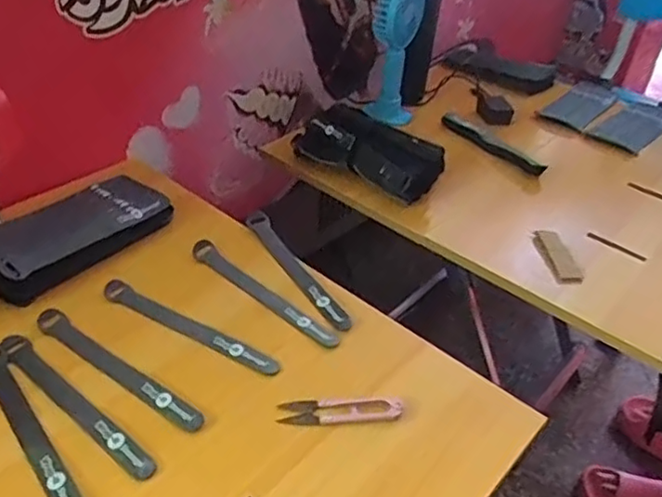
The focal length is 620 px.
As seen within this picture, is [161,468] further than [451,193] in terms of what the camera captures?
No

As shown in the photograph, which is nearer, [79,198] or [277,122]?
[79,198]

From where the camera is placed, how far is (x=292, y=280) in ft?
2.119

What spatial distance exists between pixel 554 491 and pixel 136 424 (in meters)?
0.917

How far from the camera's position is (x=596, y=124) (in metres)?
1.285

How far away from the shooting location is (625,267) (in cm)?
117.4

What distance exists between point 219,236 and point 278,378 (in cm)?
20.1

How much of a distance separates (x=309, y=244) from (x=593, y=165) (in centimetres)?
60.6

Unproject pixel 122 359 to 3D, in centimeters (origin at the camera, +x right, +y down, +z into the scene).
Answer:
(-18.6, 9.8, 54.2)

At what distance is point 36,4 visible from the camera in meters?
0.625

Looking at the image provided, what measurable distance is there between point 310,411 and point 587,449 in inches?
35.16

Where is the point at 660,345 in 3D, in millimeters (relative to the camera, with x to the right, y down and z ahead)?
(677, 198, 1307)

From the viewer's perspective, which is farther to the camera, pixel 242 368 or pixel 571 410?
pixel 571 410

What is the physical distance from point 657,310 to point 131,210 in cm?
104.1

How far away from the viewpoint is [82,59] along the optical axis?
2.299 ft

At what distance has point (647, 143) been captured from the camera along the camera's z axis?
1316mm

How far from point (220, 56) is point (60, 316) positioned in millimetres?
427

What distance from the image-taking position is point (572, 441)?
4.034 feet

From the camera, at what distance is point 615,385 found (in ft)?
4.466

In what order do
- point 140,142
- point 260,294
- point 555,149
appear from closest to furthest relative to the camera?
point 260,294 → point 140,142 → point 555,149

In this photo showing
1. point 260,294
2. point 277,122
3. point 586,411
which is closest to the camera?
point 260,294

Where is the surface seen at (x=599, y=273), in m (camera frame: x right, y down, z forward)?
(0.519, 0.048, 1.221)

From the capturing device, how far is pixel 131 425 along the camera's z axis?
1.603 ft
